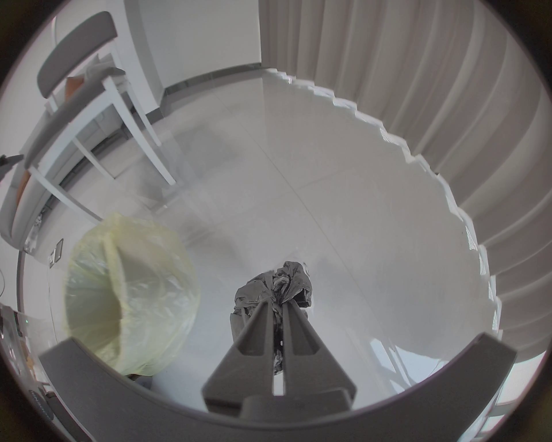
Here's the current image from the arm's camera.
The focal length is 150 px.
Between the point at 314,85 and the point at 366,245, the lens is nearest to the point at 366,245.
From the viewpoint of this photo, the point at 278,96 is 33.4 inches away.
A string stretched from the point at 366,245 to the point at 400,151 would measure 25.2 inches.
The point at 161,234 lies at a distance from the point at 314,85 of about 54.4 inches.
Taking depth into account, the point at 278,96 and the point at 159,163 are 35.7 inches apart.
Along the camera's viewing axis, the point at 407,210 is 17.6 inches out.
In camera coordinates, the point at 161,234 has a depth of 9.0 inches.
Of the point at 159,163 and the point at 400,151, the one in front from the camera's view is the point at 159,163.
